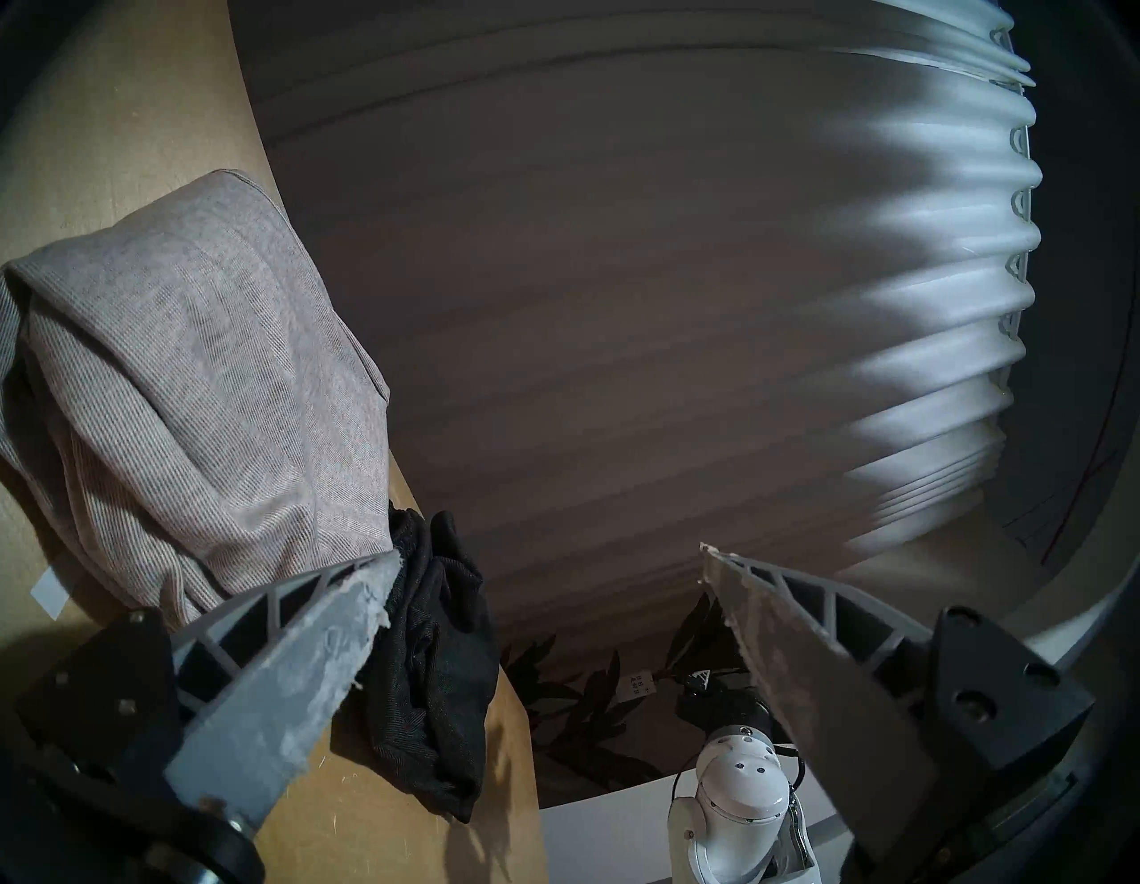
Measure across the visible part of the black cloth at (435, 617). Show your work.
Actual span: about 24.6 cm
Opposite edges: (411, 792), (450, 515)
Span in pixels = sqrt((450 - 411)^2 + (792 - 515)^2) = 280 px
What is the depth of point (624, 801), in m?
0.832
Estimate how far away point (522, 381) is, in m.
1.049
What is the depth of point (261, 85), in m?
0.640
